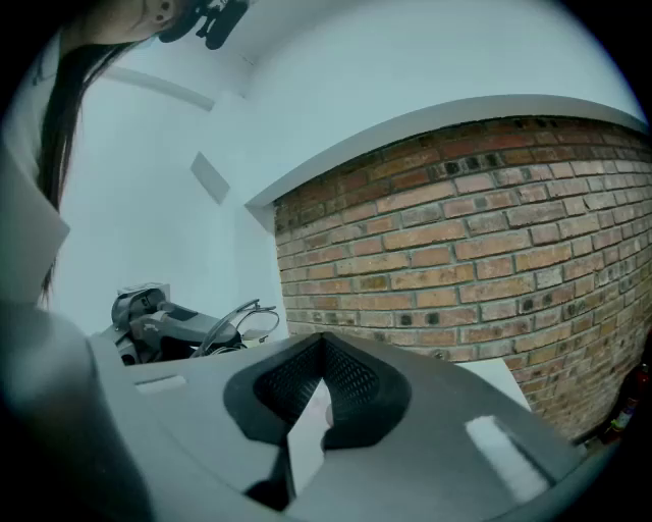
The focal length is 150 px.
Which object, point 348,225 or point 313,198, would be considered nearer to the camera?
point 348,225

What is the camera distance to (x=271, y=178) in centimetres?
50.1

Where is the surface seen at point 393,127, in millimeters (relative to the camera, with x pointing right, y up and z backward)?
(182, 356, -327)

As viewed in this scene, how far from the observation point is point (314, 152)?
405mm

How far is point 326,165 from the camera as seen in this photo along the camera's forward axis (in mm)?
470

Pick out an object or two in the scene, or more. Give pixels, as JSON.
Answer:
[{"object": "glasses", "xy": [239, 320]}]

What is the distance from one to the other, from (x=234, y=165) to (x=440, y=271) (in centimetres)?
91.1

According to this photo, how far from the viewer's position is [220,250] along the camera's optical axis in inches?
21.97

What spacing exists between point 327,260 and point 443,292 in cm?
38.5

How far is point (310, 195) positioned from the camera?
1.985 feet

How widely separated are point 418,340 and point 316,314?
1.217ft

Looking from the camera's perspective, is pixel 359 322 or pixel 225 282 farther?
pixel 225 282

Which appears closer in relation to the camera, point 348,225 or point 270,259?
point 348,225

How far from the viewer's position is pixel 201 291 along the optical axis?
0.480 metres

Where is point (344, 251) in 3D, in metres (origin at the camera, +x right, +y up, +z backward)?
(0.060, 0.022, -0.521)

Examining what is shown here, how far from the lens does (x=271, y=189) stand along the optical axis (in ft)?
1.771

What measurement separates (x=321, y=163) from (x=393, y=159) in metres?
0.238

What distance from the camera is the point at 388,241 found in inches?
17.48
